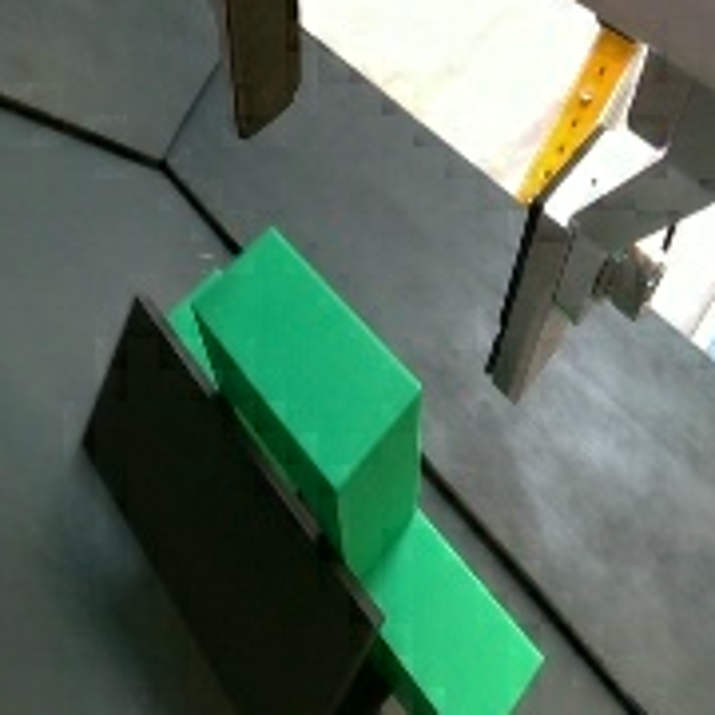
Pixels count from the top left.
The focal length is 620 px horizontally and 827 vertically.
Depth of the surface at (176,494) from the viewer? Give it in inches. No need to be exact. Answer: About 8 in
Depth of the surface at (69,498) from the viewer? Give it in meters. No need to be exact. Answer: About 0.20 m
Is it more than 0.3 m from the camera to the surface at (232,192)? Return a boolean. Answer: True
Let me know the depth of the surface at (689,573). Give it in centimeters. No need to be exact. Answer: About 37 cm
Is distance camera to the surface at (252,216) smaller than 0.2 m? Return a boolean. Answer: False
